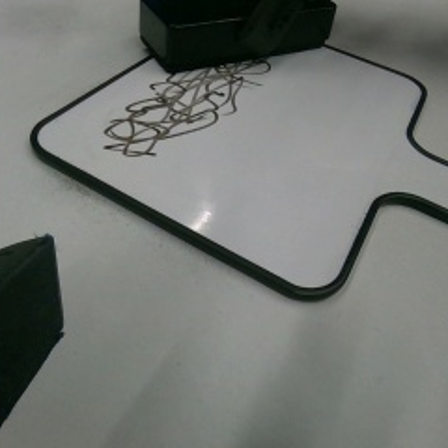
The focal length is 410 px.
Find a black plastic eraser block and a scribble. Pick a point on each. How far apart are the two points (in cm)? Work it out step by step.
Black plastic eraser block: at (195, 30), depth ≈ 23.3 cm
Scribble: at (195, 98), depth ≈ 23.3 cm
Difference in the image plane ≈ 3.9 cm
Depth difference = 23.3 − 23.3 = 0.0 cm
Total distance = √(difference in the image plane² + depth difference²) = √(3.9² + 0.0²) = 3.9 cm
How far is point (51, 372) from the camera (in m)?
0.13
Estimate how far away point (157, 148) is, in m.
0.20
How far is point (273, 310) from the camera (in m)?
0.15
